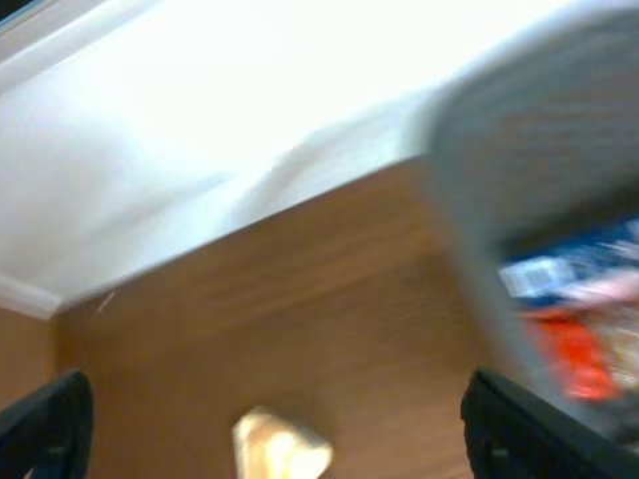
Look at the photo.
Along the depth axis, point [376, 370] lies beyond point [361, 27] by 10 cm.
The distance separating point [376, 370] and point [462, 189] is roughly 25 cm.
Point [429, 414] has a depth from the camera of 49 cm.
